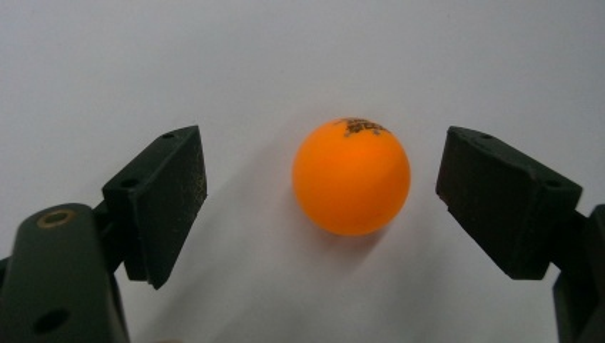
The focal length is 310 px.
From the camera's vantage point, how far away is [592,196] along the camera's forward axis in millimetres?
137

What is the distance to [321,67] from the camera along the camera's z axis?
14.7cm

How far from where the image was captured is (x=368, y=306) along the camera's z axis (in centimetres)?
11.3

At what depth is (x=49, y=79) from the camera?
0.440ft

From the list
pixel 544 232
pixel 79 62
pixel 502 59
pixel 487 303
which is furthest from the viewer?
pixel 502 59

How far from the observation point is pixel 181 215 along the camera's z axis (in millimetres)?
86

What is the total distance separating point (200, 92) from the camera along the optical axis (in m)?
0.137

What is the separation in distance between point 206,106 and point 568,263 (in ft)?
0.429

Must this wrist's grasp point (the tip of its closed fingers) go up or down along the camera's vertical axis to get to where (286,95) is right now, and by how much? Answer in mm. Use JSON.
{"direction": "up", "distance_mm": 30}

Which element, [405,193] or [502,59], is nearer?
[405,193]

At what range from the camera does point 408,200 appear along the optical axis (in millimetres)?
128

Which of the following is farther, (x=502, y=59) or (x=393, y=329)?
(x=502, y=59)

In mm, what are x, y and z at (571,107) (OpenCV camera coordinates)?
(134, -32, 153)

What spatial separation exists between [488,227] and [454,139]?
0.029 metres

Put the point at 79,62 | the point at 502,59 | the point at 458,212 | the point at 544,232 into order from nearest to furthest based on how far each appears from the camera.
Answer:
1. the point at 544,232
2. the point at 458,212
3. the point at 79,62
4. the point at 502,59

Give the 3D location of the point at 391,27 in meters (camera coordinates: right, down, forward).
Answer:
(0.046, -0.074, 0.160)

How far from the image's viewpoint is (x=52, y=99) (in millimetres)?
131

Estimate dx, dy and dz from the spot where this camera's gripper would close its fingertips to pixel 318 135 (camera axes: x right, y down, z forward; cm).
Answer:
(0.1, -0.7, -1.0)

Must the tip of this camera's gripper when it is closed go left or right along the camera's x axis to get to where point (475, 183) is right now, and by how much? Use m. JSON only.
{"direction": "right", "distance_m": 0.045}

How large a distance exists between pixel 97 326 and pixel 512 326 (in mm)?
134

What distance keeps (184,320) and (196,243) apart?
0.086 feet

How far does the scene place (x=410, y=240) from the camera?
12.3 centimetres

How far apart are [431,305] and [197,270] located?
3.44 inches

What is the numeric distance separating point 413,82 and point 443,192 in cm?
6.8

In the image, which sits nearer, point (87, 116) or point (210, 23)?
point (87, 116)

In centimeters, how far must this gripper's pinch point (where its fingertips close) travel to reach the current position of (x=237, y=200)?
3.7

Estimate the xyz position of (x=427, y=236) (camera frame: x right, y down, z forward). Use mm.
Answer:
(50, 26, 124)
